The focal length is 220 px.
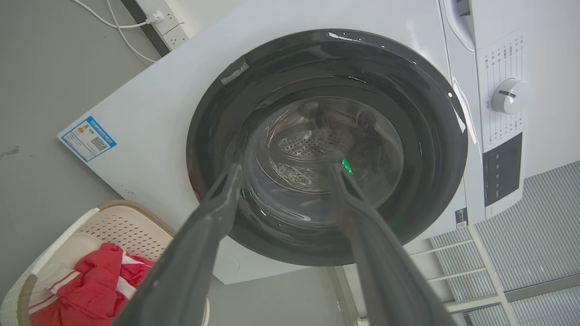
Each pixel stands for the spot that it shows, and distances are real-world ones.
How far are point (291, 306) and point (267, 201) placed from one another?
2.639 feet

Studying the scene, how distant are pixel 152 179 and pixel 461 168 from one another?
0.61 m

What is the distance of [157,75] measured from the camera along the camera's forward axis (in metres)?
0.36

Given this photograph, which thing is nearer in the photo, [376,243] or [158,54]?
[376,243]

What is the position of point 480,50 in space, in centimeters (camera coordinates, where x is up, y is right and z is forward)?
(15.9, 28.8, 32.0)

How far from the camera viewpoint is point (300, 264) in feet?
1.72

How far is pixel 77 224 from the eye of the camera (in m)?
0.30

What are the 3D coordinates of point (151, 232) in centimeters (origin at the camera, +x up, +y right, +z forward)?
(-16.3, -29.3, 46.4)

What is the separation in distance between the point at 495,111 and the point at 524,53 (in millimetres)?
98

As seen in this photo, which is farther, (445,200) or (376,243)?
(445,200)

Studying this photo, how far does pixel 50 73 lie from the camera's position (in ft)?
1.66

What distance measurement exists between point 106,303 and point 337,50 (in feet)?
1.79

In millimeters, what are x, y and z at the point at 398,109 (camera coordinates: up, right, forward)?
(74, 173, 348)

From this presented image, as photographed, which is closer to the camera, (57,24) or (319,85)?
(319,85)

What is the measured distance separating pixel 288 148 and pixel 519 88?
411mm

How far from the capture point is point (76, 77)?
56.2 centimetres

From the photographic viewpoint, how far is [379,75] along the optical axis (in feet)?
1.04

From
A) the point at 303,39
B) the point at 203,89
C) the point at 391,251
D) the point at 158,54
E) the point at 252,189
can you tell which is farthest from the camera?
the point at 158,54

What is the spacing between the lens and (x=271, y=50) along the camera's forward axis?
0.989 feet

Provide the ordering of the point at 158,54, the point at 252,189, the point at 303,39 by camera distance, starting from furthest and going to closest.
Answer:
the point at 158,54 > the point at 252,189 > the point at 303,39

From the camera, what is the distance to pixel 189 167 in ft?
1.35

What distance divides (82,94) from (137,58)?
0.31m

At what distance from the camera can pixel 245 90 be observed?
0.33 meters
